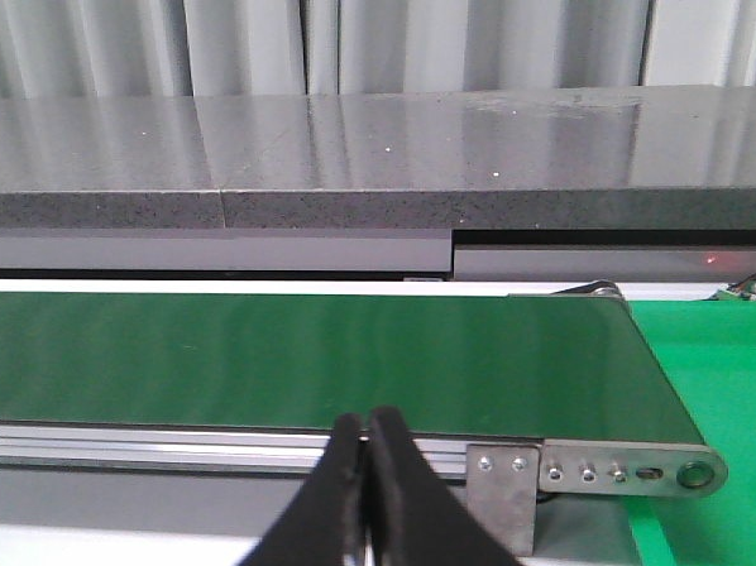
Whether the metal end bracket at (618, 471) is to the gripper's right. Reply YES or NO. YES
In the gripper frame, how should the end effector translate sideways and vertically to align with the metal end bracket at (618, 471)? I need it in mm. right: 113 mm, down: 104 mm
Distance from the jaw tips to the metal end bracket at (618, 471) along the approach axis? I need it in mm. about 134 mm
